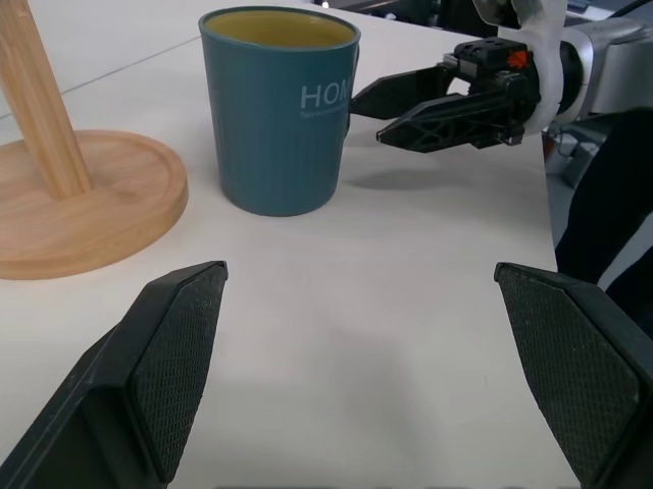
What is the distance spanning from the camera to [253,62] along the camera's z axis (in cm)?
17.5

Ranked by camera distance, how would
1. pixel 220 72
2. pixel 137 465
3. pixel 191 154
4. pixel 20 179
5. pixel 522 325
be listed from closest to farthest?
pixel 137 465 → pixel 522 325 → pixel 220 72 → pixel 20 179 → pixel 191 154

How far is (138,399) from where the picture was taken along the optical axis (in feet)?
0.197

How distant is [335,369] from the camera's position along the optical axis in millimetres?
163

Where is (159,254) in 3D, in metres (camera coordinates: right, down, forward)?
(-0.086, 0.004, 0.209)

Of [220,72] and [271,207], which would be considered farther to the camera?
[271,207]

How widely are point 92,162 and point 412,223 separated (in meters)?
0.196

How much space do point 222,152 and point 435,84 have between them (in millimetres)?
151

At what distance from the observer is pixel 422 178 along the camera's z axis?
28.0 cm

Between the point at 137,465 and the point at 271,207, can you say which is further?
the point at 271,207

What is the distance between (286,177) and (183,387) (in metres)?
0.153

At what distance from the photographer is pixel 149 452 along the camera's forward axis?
0.064 m

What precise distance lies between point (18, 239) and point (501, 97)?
0.255 metres

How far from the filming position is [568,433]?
0.072 metres

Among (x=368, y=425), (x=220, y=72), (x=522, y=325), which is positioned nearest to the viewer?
(x=522, y=325)

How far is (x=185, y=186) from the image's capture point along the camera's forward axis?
0.232 meters

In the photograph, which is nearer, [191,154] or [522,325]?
[522,325]

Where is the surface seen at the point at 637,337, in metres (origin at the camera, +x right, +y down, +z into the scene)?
(0.050, 0.015, 0.064)

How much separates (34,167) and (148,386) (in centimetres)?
22.7

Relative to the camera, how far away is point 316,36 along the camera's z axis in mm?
223

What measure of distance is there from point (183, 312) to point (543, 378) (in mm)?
73

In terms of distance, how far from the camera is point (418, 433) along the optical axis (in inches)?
5.76

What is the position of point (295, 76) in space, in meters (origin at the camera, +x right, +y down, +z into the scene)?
(-0.014, -0.076, 0.180)
